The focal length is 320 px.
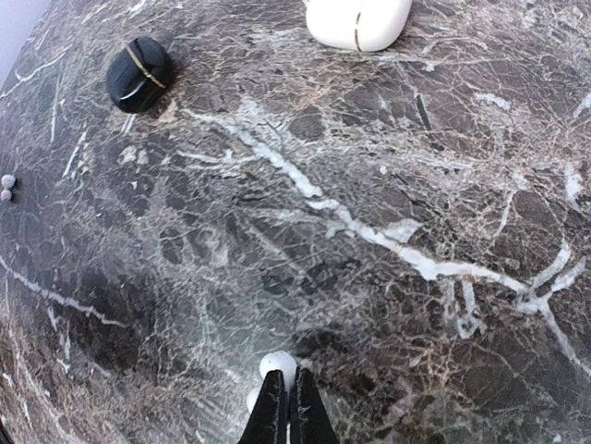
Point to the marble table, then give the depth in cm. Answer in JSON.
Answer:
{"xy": [416, 185], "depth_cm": 11.1}

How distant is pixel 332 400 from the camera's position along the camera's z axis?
10.7cm

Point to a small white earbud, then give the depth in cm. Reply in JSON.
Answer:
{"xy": [279, 359], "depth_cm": 11.0}

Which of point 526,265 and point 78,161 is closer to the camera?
point 526,265

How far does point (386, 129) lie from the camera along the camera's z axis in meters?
0.119

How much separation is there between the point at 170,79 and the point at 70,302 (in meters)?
0.155

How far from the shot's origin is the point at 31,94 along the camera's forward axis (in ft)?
0.898

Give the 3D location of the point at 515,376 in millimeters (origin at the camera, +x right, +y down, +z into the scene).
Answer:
(83, 55, 84)

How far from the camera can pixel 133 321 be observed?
14.7 centimetres

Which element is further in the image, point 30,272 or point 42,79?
point 42,79

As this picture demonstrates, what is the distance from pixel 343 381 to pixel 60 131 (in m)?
0.276

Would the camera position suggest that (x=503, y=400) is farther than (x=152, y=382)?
No

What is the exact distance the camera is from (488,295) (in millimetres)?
95

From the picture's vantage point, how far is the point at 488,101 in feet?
0.344

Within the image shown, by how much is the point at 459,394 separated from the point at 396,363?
27 mm

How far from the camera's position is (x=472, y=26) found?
0.111 metres

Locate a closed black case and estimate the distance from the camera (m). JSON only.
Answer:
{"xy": [139, 75], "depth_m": 0.152}

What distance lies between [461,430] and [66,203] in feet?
0.856

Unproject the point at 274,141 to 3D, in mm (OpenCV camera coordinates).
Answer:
(-5, -35, 136)

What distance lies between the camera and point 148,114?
171mm
